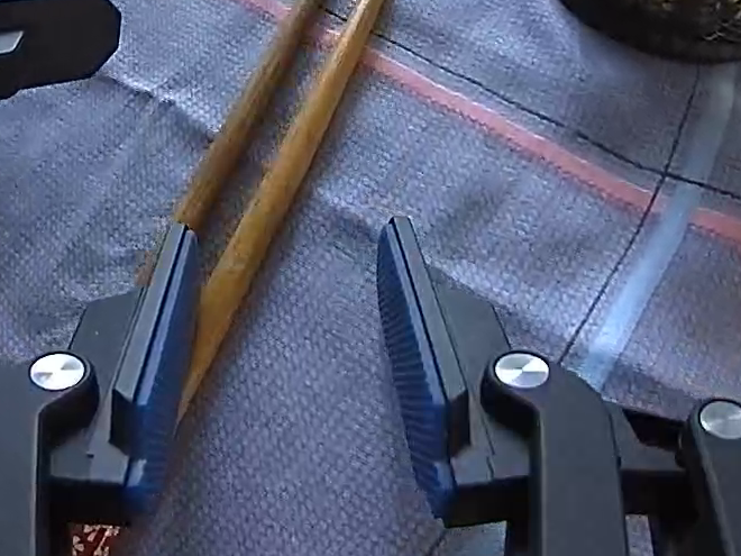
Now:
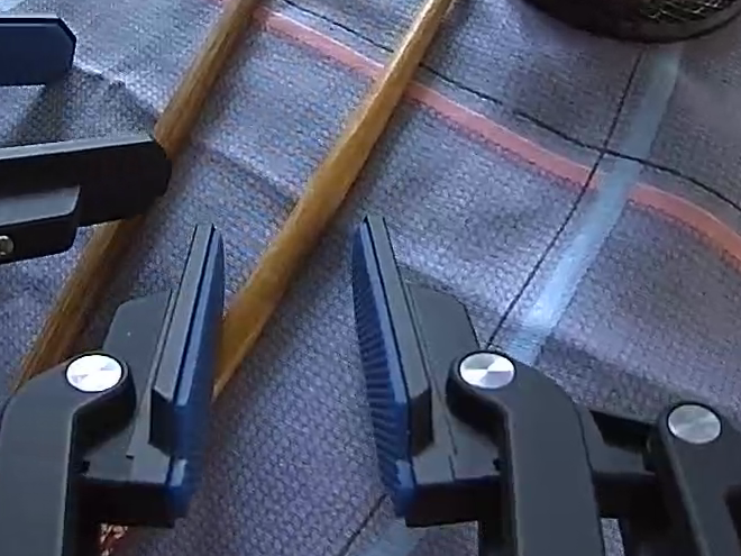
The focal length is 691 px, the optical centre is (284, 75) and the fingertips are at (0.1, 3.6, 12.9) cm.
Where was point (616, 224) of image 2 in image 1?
[679, 248]
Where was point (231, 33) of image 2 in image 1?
[286, 50]
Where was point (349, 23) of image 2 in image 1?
[406, 41]
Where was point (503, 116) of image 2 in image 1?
[564, 138]
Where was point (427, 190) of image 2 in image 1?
[490, 213]
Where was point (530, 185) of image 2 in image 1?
[592, 209]
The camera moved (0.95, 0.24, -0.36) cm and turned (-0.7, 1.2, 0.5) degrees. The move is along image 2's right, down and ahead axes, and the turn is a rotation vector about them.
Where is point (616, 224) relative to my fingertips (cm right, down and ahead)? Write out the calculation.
Match in image 1: (679, 248)
Lens distortion: too large to triangulate
Depth ≈ 12.0 cm
Right of the camera ≈ 6.4 cm
Down from the camera ≈ 2.9 cm
Offset = (right, down, depth) − fingertips = (6.4, 2.9, 12.0) − (0.1, 3.6, 12.9) = (6.3, -0.7, -0.9) cm
Would the fingertips close on that exact spot? no
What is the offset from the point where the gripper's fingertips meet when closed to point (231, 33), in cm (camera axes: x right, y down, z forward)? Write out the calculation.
Match in image 1: (286, 50)
Lens distortion: small
Corrected for the turn = (286, 50) rotated by (0.7, -1.2, -0.5) degrees = (271, 42)
Disparity in x = 271 − 231 = 40 px
Pixels from centre = 271 − 284 = -13 px
Depth = (focal length × move right − pixels from centre × move ahead) ÷ disparity = (691 × 0.95 − (-13) × (-0.36)) ÷ 40 = (656.45 − 4.68) ÷ 40 = 651.77 ÷ 40 = 16.3 cm
Right of the camera = (x − centre x) × depth ÷ focal length = (231 − 284) × 16.3 ÷ 691 = -1.3 cm
Down from the camera = (y − centre y) × depth ÷ focal length = (33 − 75) × 16.3 ÷ 691 = -1.0 cm
Offset = (right, down, depth) − fingertips = (-1.3, -1.0, 16.3) − (0.1, 3.6, 12.9) = (-1.4, -4.6, 3.4) cm
Would the fingertips close on that exact spot? no
